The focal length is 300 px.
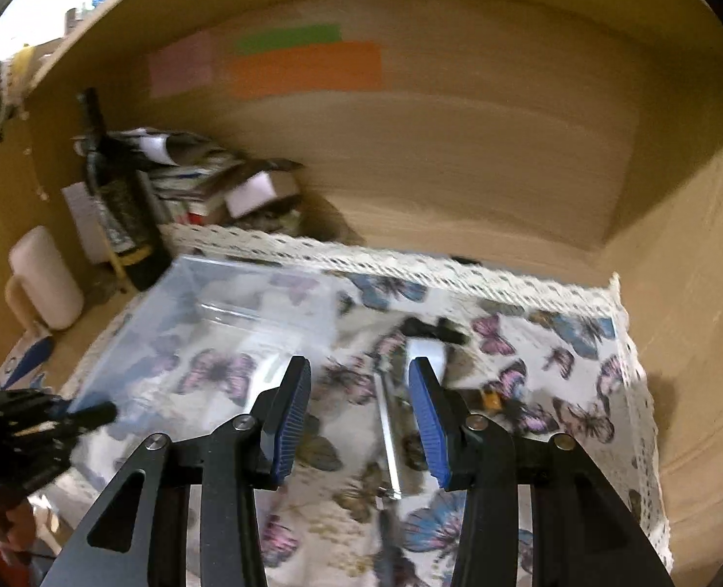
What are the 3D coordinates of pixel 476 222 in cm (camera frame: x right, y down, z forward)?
(14.7, -9.1, 36.0)

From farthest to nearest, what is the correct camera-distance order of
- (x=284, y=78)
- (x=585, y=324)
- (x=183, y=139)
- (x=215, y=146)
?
(x=215, y=146), (x=183, y=139), (x=284, y=78), (x=585, y=324)

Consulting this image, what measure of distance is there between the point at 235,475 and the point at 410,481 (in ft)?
0.56

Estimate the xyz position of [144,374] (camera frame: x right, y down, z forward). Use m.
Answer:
(-0.218, 0.082, 0.239)

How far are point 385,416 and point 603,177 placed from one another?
1.194 feet

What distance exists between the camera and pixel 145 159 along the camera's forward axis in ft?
0.93

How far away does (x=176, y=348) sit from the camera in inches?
10.46

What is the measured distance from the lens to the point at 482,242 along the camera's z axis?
0.38 meters

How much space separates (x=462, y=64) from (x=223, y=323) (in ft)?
1.23

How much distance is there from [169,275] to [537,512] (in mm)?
301

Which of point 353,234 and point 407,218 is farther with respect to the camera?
point 353,234

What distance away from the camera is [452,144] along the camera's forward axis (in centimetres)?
30.7

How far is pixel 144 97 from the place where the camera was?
331 mm

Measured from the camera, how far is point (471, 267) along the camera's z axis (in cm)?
32.0

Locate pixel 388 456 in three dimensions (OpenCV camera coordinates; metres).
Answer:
(0.020, 0.117, 0.194)

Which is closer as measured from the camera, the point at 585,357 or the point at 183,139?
the point at 585,357

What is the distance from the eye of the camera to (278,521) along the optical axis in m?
0.16

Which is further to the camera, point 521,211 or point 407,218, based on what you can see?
point 407,218

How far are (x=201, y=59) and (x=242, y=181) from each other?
0.21 m

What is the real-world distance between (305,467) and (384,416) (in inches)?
2.78

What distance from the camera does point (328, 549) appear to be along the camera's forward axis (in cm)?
14.4

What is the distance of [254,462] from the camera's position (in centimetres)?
6.4

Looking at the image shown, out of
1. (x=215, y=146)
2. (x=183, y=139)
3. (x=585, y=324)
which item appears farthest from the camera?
(x=215, y=146)
